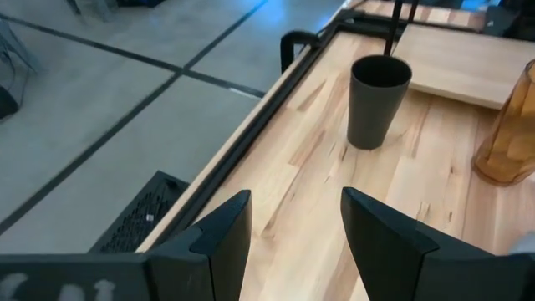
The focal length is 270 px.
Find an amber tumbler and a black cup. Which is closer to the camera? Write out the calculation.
Amber tumbler: pixel (504, 157), depth ≈ 34.8 cm
Black cup: pixel (381, 73), depth ≈ 39.3 cm
Depths: 34.8 < 39.3
Answer: amber tumbler
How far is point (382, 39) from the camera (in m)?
0.63
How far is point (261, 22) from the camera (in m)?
2.53
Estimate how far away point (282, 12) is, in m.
2.62
